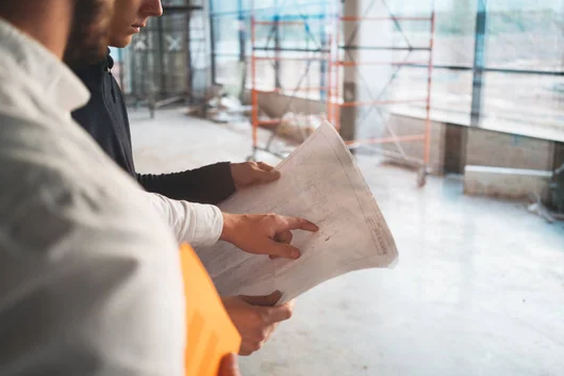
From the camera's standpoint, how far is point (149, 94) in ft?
32.0

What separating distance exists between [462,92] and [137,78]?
269 inches

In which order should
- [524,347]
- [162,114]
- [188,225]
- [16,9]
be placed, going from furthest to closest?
[162,114], [524,347], [188,225], [16,9]

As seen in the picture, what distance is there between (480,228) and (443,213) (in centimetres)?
37

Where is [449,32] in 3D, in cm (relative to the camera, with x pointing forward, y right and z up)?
(527, 145, 134)

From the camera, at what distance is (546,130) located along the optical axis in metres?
4.55

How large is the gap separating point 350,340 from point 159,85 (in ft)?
29.4

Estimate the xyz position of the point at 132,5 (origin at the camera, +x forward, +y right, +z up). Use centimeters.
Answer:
(105, -26, 31)

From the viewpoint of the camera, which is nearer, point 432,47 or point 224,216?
point 224,216

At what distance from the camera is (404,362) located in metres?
2.20

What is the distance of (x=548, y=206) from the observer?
417cm

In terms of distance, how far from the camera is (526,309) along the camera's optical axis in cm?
264

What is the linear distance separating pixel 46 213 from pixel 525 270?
10.1ft

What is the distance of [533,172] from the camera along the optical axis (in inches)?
174

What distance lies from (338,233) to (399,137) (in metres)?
4.65

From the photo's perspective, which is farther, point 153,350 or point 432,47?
point 432,47

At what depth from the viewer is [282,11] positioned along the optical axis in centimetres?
800

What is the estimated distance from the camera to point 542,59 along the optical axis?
14.7ft

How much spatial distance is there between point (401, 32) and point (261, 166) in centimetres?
465

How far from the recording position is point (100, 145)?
3.43 feet

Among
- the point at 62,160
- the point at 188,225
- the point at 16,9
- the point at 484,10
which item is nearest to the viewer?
the point at 62,160

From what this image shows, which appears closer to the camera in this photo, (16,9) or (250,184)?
(16,9)

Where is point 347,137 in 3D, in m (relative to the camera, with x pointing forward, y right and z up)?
(6.43, 0.69, 0.53)
